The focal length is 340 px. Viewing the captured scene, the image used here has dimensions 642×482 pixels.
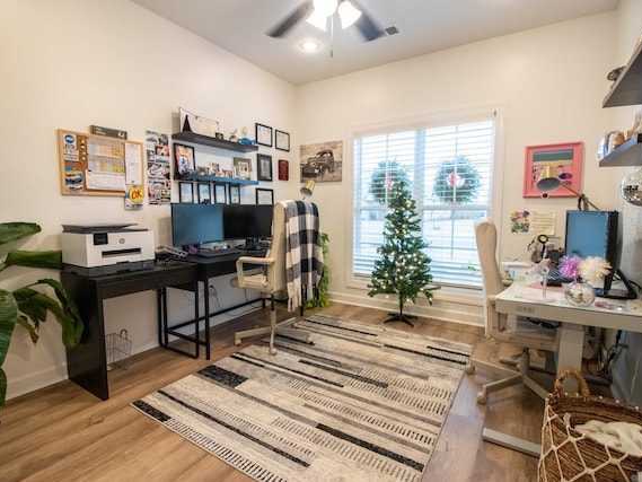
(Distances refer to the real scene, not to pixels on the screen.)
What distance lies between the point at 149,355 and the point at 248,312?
4.19 feet

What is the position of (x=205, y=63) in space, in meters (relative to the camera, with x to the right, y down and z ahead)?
(-1.12, -1.72, 3.24)

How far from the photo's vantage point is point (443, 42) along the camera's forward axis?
3.40m

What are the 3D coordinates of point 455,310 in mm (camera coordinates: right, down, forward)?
(1437, 751, 3731)

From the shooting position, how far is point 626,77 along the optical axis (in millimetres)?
1527

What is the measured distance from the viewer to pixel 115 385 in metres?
2.28

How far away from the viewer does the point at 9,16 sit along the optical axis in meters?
2.00

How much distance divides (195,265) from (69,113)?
53.9 inches

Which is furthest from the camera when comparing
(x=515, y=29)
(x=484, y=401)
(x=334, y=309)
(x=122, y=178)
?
(x=334, y=309)

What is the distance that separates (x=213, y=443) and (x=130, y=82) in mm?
2651

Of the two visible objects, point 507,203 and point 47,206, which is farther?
point 507,203

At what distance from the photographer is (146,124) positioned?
9.04 ft

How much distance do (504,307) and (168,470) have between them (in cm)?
180

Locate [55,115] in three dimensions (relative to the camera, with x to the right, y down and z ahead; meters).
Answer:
(-1.80, -0.85, 2.22)

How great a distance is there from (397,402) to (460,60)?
3272 millimetres

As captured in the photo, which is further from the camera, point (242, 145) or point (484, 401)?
point (242, 145)

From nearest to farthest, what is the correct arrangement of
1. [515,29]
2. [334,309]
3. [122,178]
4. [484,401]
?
[484,401]
[122,178]
[515,29]
[334,309]

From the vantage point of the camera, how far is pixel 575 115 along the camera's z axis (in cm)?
307

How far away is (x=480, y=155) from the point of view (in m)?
3.52

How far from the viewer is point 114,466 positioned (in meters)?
1.56

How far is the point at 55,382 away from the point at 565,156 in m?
4.45

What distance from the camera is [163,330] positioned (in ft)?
9.72

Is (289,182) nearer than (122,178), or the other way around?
(122,178)
